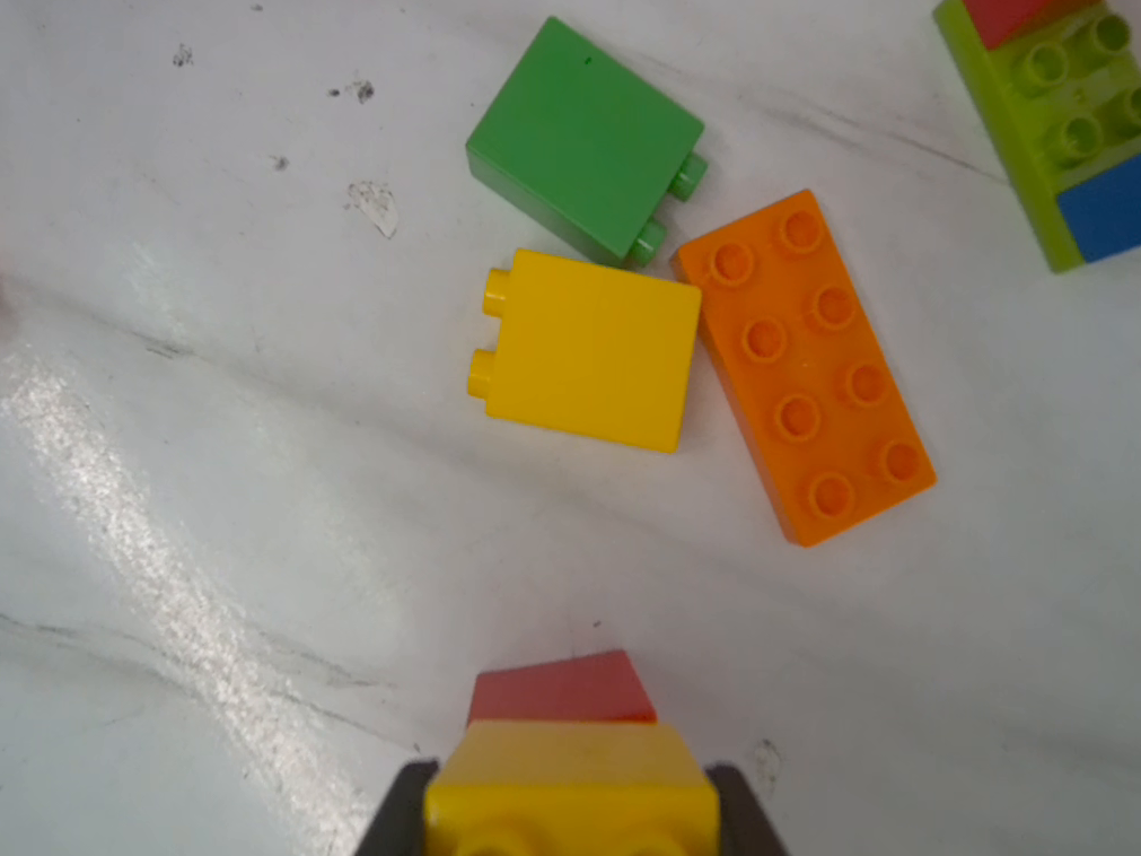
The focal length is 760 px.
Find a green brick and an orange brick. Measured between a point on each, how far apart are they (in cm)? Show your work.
Green brick: at (581, 146), depth ~ 15.1 cm
Orange brick: at (836, 446), depth ~ 15.4 cm
Gap in the image plane ~ 7.6 cm
Depth gap = 15.4 - 15.1 = 0.3 cm
Distance = sqrt(gap in the image plane**2 + depth gap**2) = sqrt(7.6**2 + 0.3**2) = 7.6 cm
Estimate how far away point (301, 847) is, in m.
0.152
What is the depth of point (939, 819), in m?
0.160
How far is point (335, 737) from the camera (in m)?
0.154
